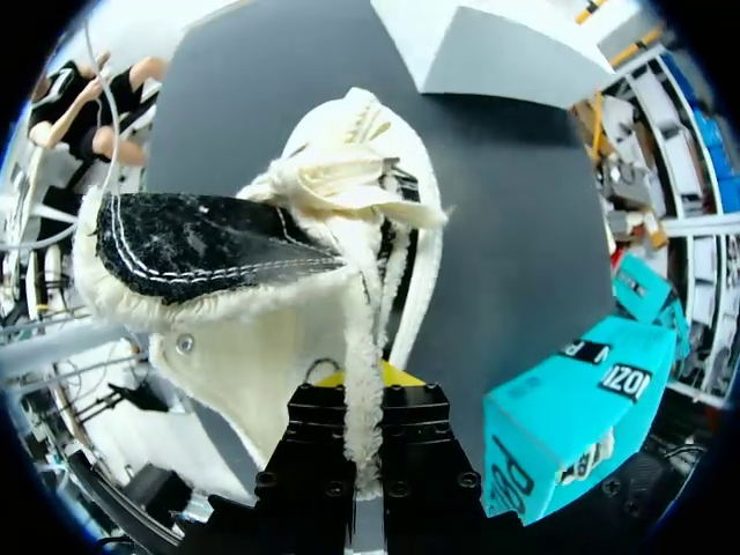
The point at (x=541, y=237) appears at a camera distance of 9.8 inches.
From the viewpoint of this photo, the point at (x=213, y=91) is 8.5 inches away.
Seen from the camera, the point at (x=554, y=149) lies at a depth of 9.7 inches.
The point at (x=490, y=104) has a depth from the camera of 9.4 inches.
Measured in 3D, the distance from the point at (x=491, y=249) to the point at (x=541, y=237) is 3.2 inches.
